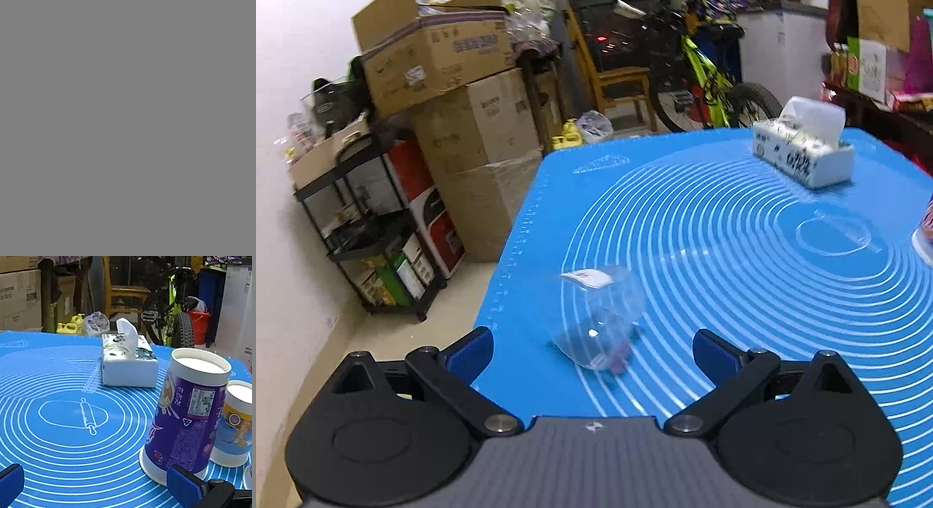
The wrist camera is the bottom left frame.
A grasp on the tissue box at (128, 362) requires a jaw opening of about 0.086 meters.
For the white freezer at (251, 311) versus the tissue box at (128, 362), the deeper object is the white freezer.
